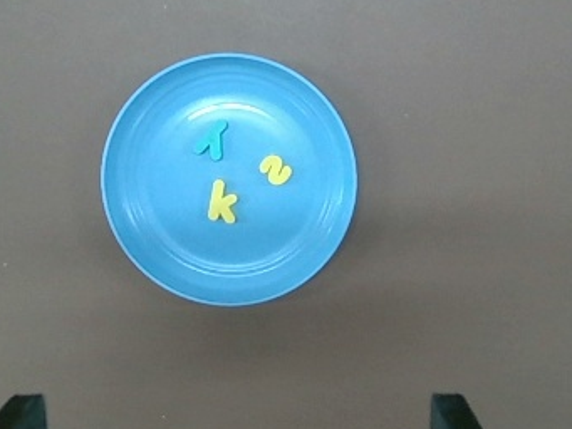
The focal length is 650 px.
Are the camera and point (267,71) separated by more than 30 centimetres? yes
What depth does the camera see the blue plate @ (161,240) at? approx. 52.4 centimetres
What is the depth value of point (190,36)? approx. 50.5 centimetres
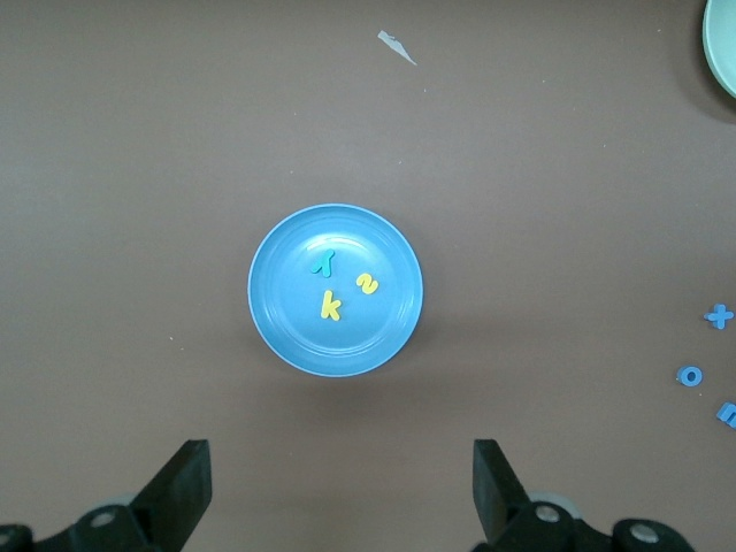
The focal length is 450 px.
Are the camera and the blue plate @ (288,334) separated by more than 22 centimetres? yes
What depth does the camera see point (89,190) at? approx. 51.8 centimetres
What is the depth value of point (323,182)? approx. 51.6 centimetres
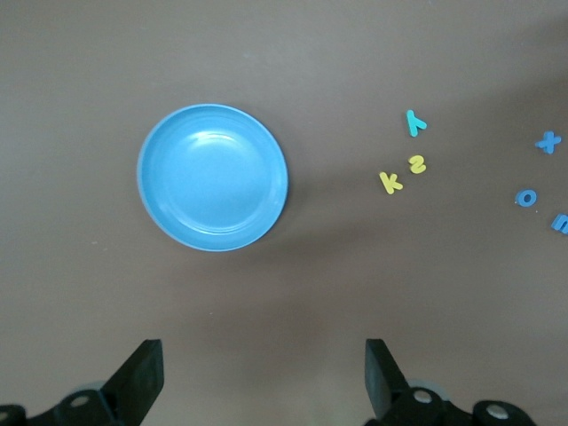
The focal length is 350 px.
Are the camera and point (445,184) separated by more than 20 centimetres? yes
What depth does the camera see the blue plate @ (213,177) at? approx. 47.2 centimetres
What is the depth value of point (348,414)? approx. 58.6 centimetres
